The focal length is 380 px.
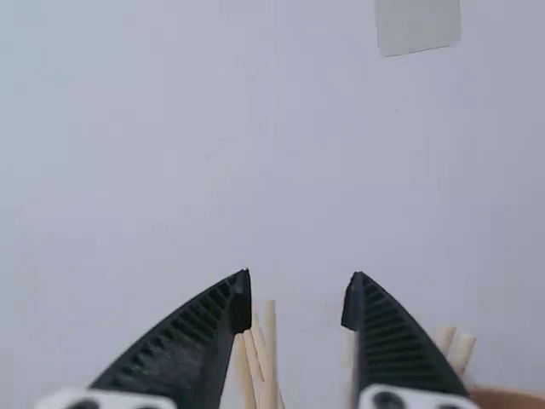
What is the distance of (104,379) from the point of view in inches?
3.11

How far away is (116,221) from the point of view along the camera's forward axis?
0.393 m

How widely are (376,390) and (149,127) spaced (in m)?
0.331

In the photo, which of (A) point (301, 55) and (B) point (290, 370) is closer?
(A) point (301, 55)

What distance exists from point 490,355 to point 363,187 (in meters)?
0.156

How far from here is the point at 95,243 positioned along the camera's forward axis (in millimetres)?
408

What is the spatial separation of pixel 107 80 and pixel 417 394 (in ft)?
1.235

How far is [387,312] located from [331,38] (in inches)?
9.25

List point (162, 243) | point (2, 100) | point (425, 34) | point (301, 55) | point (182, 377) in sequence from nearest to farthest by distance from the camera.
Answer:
1. point (182, 377)
2. point (425, 34)
3. point (301, 55)
4. point (162, 243)
5. point (2, 100)

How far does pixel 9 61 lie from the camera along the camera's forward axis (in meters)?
0.406

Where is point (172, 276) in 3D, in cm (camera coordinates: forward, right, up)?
(38.1, -10.8, -7.1)

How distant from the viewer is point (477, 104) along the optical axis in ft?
0.849

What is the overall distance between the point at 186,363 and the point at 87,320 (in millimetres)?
413

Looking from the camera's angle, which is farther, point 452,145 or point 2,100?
point 2,100

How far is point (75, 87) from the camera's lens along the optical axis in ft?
1.240

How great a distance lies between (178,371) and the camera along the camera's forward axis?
84 millimetres

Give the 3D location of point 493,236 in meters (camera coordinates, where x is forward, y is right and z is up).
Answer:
(0.271, 0.149, -0.022)

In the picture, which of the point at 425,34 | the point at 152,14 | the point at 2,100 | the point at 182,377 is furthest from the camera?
the point at 2,100

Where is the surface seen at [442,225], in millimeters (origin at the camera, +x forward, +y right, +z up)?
(282, 118, -15)

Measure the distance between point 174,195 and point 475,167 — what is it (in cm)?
25.3

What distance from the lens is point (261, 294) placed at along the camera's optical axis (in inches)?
13.70

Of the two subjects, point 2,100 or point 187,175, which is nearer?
point 187,175

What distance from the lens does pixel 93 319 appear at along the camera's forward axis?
432 millimetres
